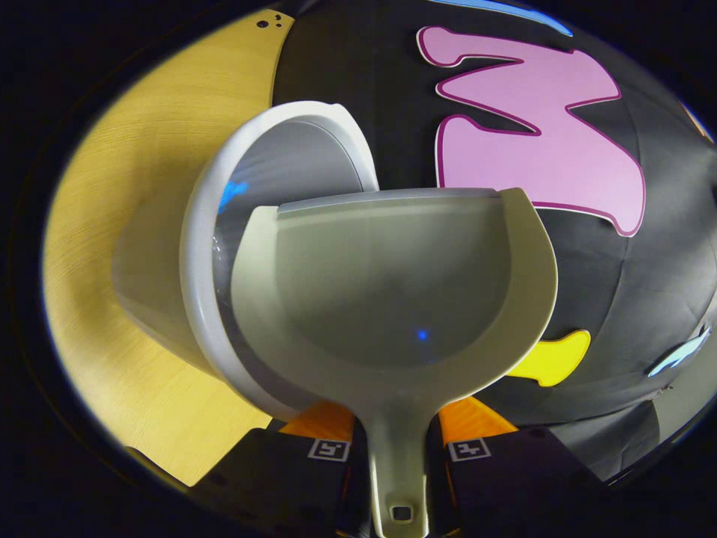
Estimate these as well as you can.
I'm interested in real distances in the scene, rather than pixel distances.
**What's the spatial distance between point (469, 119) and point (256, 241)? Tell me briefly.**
roughly 35.7 cm

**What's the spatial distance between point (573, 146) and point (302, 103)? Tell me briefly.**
roughly 38.0 cm

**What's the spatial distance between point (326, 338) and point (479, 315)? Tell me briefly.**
roughly 9.9 cm

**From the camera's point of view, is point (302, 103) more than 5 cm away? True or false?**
true

